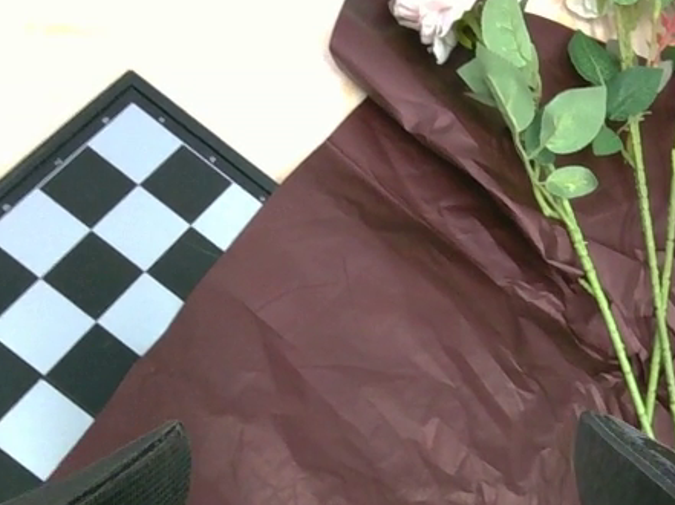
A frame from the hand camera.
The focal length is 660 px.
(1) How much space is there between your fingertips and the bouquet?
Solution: 43.2 centimetres
